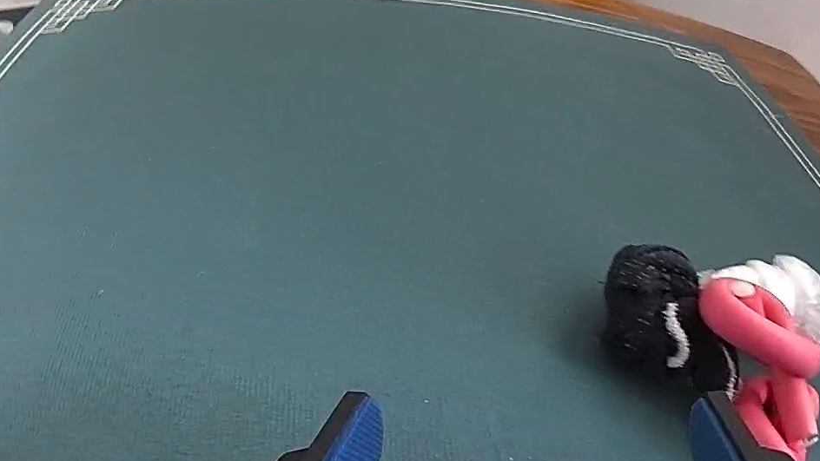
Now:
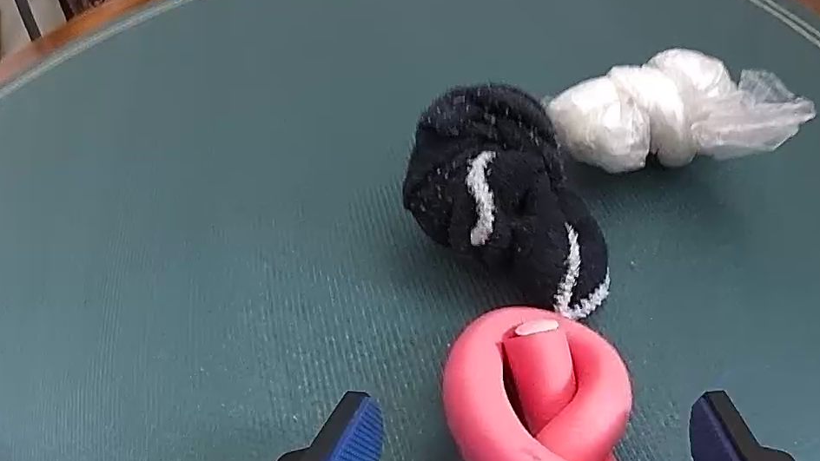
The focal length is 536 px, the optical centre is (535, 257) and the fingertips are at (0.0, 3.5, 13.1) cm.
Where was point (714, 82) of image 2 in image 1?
[817, 293]
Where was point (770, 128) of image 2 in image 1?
out of view
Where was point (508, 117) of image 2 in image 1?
[683, 280]
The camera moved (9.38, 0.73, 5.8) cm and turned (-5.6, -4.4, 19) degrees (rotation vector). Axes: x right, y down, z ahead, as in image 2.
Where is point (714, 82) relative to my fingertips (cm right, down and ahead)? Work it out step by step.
In image 1: (817, 293)
Lens distortion: too large to triangulate
Depth by eye ~ 18.2 cm
Right of the camera ~ 6.6 cm
Down from the camera ~ -6.5 cm
From the fingertips = (right, down, depth) - fingertips = (6.6, -6.5, 18.2) - (0.0, 3.5, 13.1) = (6.6, -10.0, 5.1) cm
Would closing now pinch that exact spot? no
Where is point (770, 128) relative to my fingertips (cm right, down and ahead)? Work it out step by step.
In image 1: out of view, so can't triangulate
Depth by eye ~ 16.4 cm
Right of the camera ~ 7.9 cm
Down from the camera ~ -4.3 cm
From the fingertips = (right, down, depth) - fingertips = (7.9, -4.3, 16.4) - (0.0, 3.5, 13.1) = (7.9, -7.8, 3.3) cm
Would closing now pinch that exact spot? no
